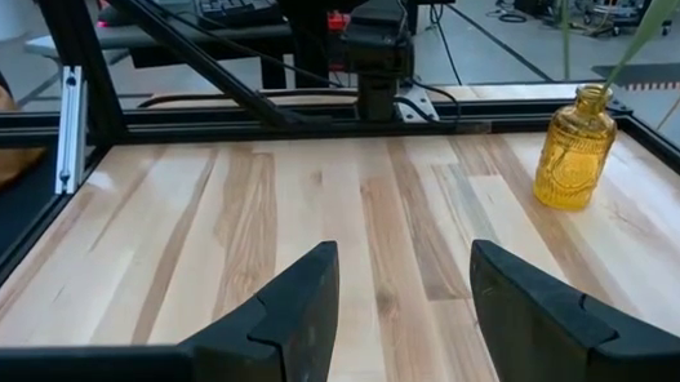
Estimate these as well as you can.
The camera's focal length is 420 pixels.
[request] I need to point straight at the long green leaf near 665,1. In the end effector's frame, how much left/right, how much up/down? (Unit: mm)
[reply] In gripper coordinates, pointing the fingers straight at the long green leaf near 665,1 calls for a shift of 225 mm to the right and 81 mm up.
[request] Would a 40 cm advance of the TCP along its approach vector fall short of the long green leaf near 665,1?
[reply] No.
